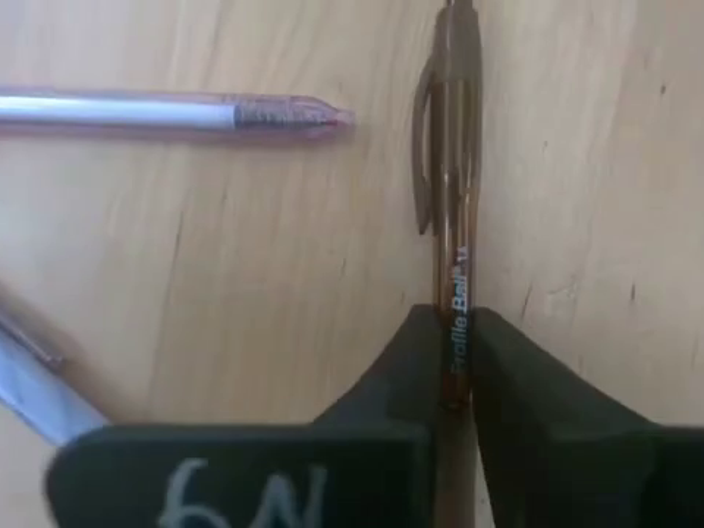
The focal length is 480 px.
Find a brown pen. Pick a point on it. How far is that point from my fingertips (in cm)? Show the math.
Where the fingertips would meet: pixel (453, 344), depth ≈ 10.9 cm
Brown pen: pixel (452, 78), depth ≈ 8.6 cm
Ahead = object depth - fingertip depth = 8.6 - 10.9 = -2.3 cm
Right of the fingertips ≈ -0.2 cm
Down from the fingertips ≈ -5.2 cm
Distance = sqrt(ahead^2 + right^2 + down^2) = sqrt((-2.3)^2 + (-0.2)^2 + (-5.2)^2) = 5.7 cm
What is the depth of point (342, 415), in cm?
6.1
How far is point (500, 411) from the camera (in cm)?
7.8
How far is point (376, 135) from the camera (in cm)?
8.7
